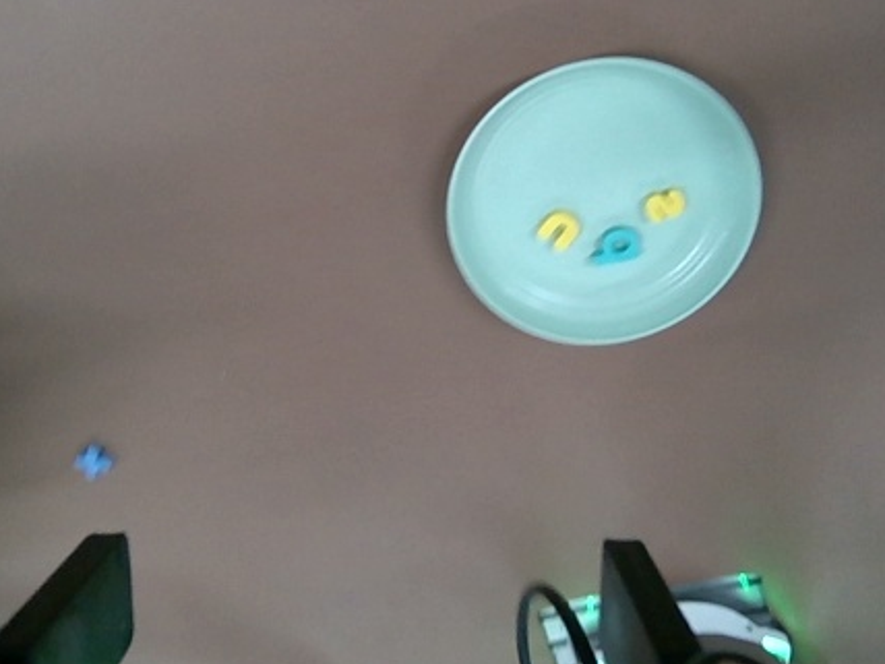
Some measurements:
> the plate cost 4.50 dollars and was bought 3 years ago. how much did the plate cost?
4.50 dollars
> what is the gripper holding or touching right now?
the gripper doesn't seem to be holding anything.
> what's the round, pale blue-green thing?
a plate
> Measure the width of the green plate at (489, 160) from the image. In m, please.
0.200
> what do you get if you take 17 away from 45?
28
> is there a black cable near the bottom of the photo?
yes, a black cable curves up near the bottom edge.
